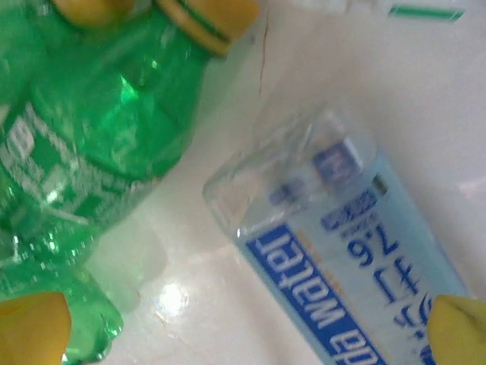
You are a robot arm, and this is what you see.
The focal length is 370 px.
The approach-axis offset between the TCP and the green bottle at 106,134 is 41 millimeters.
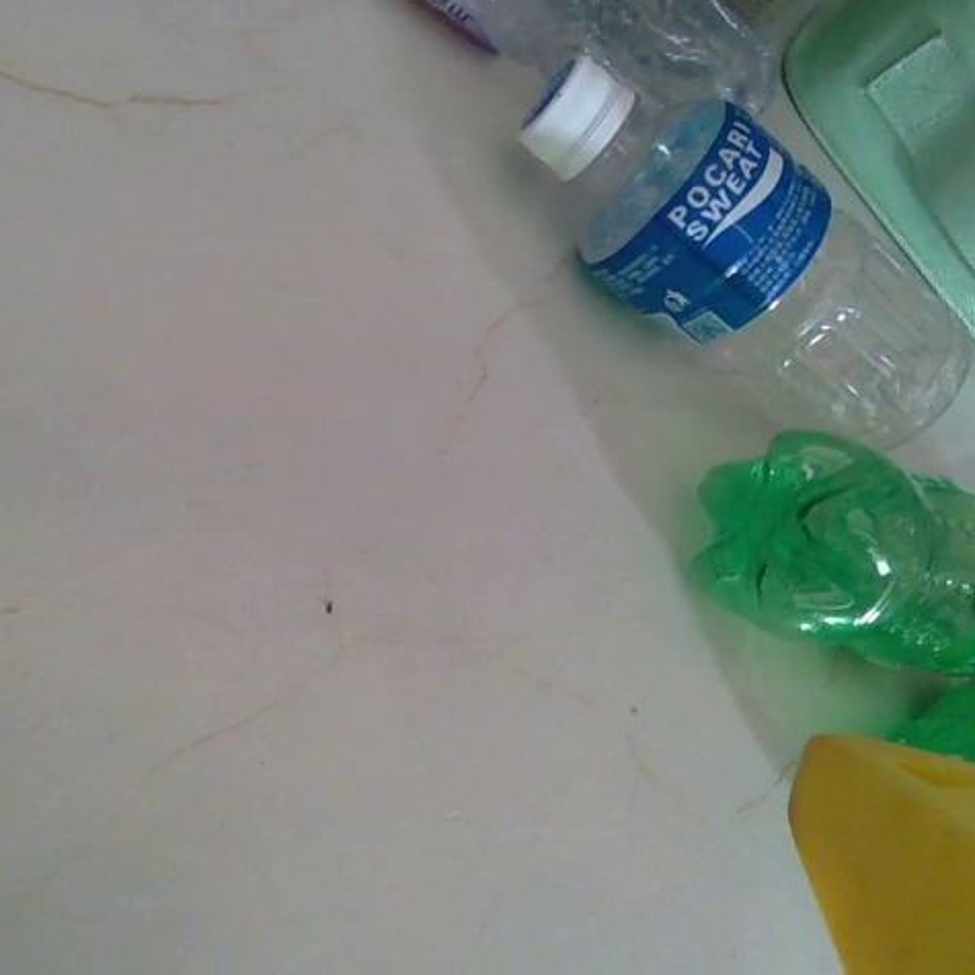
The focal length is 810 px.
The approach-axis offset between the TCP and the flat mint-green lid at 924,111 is 316 millimeters.
